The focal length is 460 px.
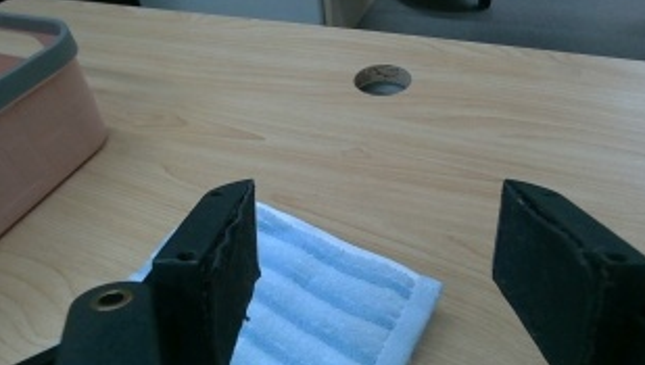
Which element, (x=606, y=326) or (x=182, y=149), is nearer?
(x=606, y=326)

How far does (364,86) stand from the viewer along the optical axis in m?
0.384

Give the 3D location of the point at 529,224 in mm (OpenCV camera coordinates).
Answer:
(39, 8, 84)

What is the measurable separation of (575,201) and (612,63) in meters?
0.177

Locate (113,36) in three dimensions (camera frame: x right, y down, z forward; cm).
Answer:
(-22.9, -16.1, 50.4)

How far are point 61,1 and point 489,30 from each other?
1388mm

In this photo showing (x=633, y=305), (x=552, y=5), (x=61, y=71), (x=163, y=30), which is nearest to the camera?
(x=633, y=305)

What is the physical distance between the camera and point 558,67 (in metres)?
0.375

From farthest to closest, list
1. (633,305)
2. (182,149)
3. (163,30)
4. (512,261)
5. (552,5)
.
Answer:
(552,5)
(163,30)
(182,149)
(512,261)
(633,305)

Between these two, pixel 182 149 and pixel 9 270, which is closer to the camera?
pixel 9 270

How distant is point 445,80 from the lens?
0.378m

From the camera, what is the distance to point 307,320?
219 millimetres

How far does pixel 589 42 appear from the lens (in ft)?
4.785

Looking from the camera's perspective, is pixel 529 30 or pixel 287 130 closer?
pixel 287 130

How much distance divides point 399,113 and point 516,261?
27.1cm

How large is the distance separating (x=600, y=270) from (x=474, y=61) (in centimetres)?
36.3

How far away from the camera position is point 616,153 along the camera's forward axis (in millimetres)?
296

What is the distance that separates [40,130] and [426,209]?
255 mm

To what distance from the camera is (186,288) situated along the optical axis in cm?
6.9

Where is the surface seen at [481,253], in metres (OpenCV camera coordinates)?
(0.089, 0.040, 0.250)

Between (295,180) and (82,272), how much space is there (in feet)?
0.459

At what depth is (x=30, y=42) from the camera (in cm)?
41.7

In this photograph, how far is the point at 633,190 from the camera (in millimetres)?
271
